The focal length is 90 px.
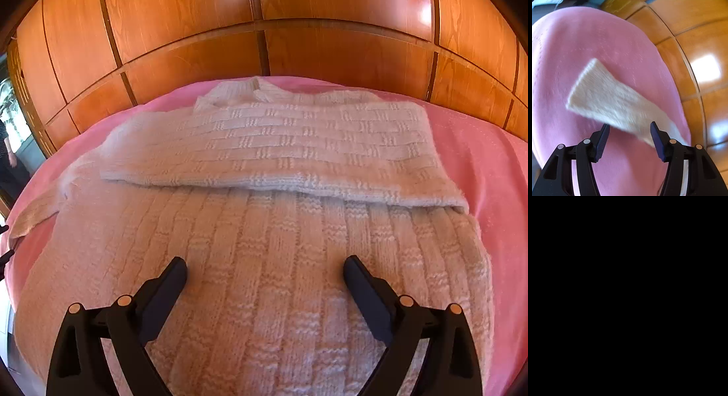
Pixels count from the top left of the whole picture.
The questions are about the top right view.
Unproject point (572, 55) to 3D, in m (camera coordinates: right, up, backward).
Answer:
(-0.085, 0.062, -0.107)

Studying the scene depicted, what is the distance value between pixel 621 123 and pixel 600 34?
0.603ft

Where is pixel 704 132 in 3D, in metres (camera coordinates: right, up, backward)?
(0.539, -0.241, -0.470)

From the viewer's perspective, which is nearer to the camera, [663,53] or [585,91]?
[585,91]

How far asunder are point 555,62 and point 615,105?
0.11 metres

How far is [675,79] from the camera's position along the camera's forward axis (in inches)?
21.23

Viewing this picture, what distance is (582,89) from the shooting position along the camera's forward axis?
108 millimetres

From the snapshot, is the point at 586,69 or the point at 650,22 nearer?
the point at 586,69

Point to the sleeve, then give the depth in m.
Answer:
(608,96), 0.129 m

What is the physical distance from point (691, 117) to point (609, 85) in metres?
0.61

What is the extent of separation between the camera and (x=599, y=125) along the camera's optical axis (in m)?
0.11

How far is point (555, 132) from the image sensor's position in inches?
2.75

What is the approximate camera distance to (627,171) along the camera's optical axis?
0.12 m

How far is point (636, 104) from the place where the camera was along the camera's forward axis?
6.21 inches

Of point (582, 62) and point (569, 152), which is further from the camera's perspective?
point (582, 62)

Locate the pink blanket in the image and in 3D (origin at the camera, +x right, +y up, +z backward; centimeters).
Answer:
[562, 60], at (-9.2, 5.2, -9.4)

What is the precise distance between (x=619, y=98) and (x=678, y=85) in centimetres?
52.3

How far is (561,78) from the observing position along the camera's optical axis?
0.09m

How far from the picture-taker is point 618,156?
0.12 metres
